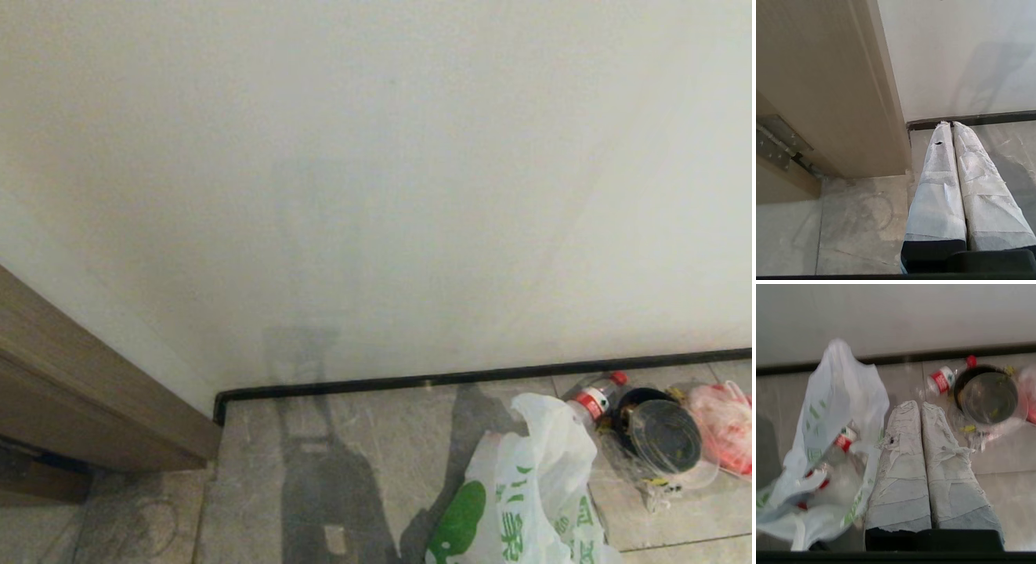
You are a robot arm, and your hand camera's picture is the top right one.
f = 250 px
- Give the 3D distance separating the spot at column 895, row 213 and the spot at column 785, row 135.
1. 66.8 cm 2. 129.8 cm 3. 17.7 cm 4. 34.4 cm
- 4
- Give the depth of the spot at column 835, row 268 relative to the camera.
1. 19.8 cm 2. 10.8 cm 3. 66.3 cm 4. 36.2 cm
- 3
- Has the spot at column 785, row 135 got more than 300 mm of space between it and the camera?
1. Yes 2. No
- 1
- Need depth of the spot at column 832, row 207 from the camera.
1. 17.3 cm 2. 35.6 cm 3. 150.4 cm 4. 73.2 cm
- 4
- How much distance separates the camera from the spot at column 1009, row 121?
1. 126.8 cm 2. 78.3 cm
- 2
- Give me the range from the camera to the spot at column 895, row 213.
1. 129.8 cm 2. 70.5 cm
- 2
